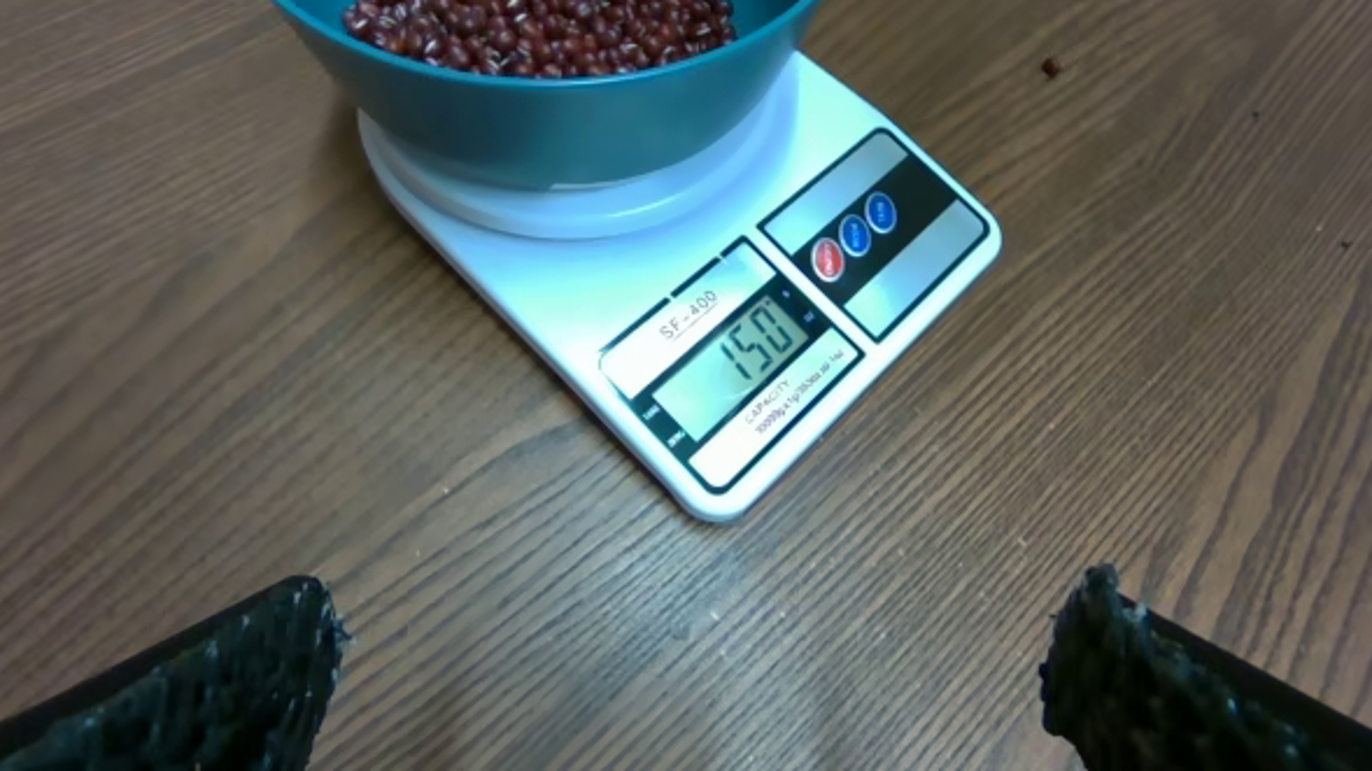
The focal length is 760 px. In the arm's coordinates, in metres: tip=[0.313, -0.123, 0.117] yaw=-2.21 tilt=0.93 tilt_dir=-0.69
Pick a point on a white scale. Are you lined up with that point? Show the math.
White scale: at (723, 285)
Spot straight below the gripper: (672, 686)
Gap right in the image ≈ 0.012 m
Gap up in the image ≈ 0.116 m
Image right, in the arm's axes = (cos(yaw), sin(yaw)) = (cos(-2.21), sin(-2.21)) = (-0.597, -0.803)
Image up, in the arm's axes = (-sin(yaw), cos(yaw)) = (0.803, -0.597)
Move = gap right * image right + gap up * image up = 0.012 * (-0.597, -0.803) + 0.116 * (0.803, -0.597) = (0.086, -0.079) m
Target = tip + move = (0.313, -0.123) + (0.086, -0.079) = (0.399, -0.202) m
Length of the move = sqrt(0.086^2 + (-0.079)^2) = 0.117 m
Lined up (within 0.02 m)? 0.117 >= 0.02, so no
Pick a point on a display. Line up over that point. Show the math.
Display: at (755, 343)
Spot straight below the gripper: (672, 686)
Gap right in the image ≈ 0.022 m
Gap up in the image ≈ 0.098 m
Image right, in the arm's axes = (cos(yaw), sin(yaw)) = (cos(-2.21), sin(-2.21)) = (-0.597, -0.803)
Image up, in the arm's axes = (-sin(yaw), cos(yaw)) = (0.803, -0.597)
Move = gap right * image right + gap up * image up = 0.022 * (-0.597, -0.803) + 0.098 * (0.803, -0.597) = (0.066, -0.076) m
Target = tip + move = (0.313, -0.123) + (0.066, -0.076) = (0.379, -0.199) m
Length of the move = sqrt(0.066^2 + (-0.076)^2) = 0.101 m
Lined up already (within 0.02 m)? 0.101 >= 0.02, so no
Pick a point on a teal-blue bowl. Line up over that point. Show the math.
Teal-blue bowl: at (578, 131)
Spot straight below the gripper: (672, 686)
Gap right in the image ≈ -0.029 m
Gap up in the image ≈ 0.118 m
Image right, in the arm's axes = (cos(yaw), sin(yaw)) = (cos(-2.21), sin(-2.21)) = (-0.597, -0.803)
Image up, in the arm's axes = (-sin(yaw), cos(yaw)) = (0.803, -0.597)
Move = gap right * image right + gap up * image up = -0.029 * (-0.597, -0.803) + 0.118 * (0.803, -0.597) = (0.112, -0.047) m
Target = tip + move = (0.313, -0.123) + (0.112, -0.047) = (0.425, -0.170) m
Length of the move = sqrt(0.112^2 + (-0.047)^2) = 0.121 m
Lined up already (within 0.02 m)? 0.121 >= 0.02, so no
